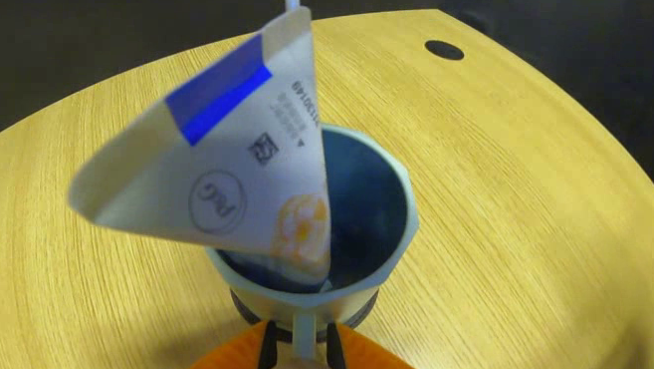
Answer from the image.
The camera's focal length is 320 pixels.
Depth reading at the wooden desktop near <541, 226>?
274 mm
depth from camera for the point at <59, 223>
247 mm
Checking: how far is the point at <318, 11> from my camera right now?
416 mm
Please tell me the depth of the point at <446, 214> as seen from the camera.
278 mm
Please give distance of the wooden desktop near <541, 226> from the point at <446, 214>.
114 mm
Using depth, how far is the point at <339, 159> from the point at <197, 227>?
93 mm
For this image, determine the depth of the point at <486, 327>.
220 mm
